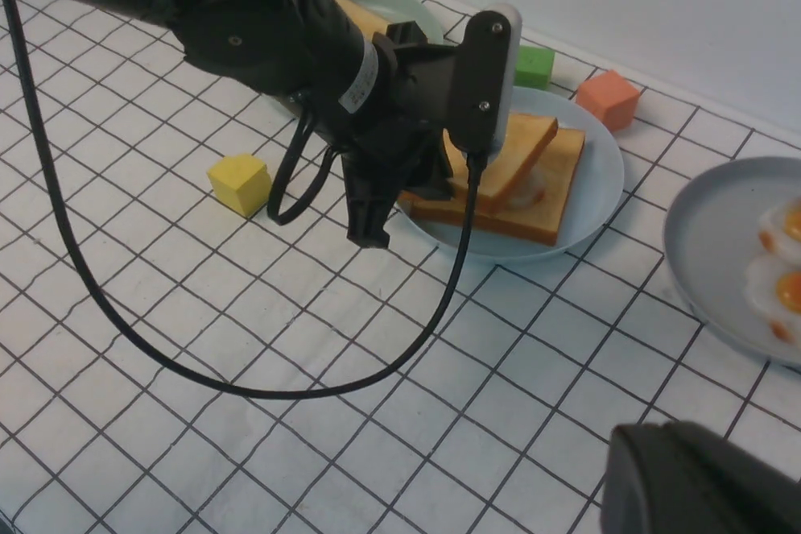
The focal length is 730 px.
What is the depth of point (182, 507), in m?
0.482
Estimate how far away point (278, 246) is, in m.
0.601
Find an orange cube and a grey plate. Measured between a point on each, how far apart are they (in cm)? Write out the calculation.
Orange cube: at (606, 94), depth ≈ 61.5 cm
Grey plate: at (710, 229), depth ≈ 56.5 cm
Offset in the image plane ≈ 13.4 cm
Depth offset = 61.5 − 56.5 = 5.0 cm
Straight-line distance = √(offset in the image plane² + depth offset²) = √(13.4² + 5.0²) = 14.3 cm
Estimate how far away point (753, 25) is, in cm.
57.5
